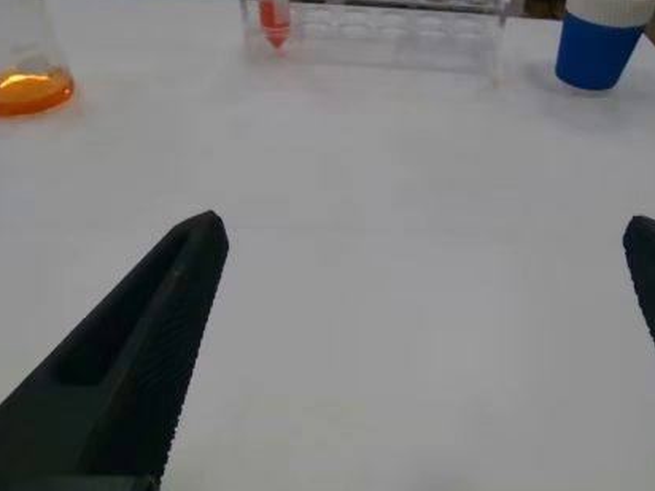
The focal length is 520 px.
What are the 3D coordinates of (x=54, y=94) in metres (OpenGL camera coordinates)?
(-0.219, 0.123, -0.446)

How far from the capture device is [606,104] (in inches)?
17.77

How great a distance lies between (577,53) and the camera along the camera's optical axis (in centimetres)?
43.9

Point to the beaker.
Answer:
(2,50)

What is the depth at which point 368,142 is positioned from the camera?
409 millimetres

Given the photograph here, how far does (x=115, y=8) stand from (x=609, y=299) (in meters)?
0.605

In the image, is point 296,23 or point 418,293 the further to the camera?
point 296,23

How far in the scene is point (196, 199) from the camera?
1.187 feet

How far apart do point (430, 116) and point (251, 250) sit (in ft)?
0.684

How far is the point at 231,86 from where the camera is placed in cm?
48.0

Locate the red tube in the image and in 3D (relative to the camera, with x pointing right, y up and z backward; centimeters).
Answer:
(272,10), at (-4.9, 21.5, -48.1)

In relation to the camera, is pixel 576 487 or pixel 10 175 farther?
pixel 10 175

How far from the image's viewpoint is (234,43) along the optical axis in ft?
1.800

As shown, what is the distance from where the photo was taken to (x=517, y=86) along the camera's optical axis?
0.477 meters

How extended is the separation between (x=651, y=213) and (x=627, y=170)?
51 mm

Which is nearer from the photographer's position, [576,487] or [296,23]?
[576,487]

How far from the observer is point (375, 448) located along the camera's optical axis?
229 mm

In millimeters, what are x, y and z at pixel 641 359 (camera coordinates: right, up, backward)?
(166, -61, -254)

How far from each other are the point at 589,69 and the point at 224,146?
324 millimetres
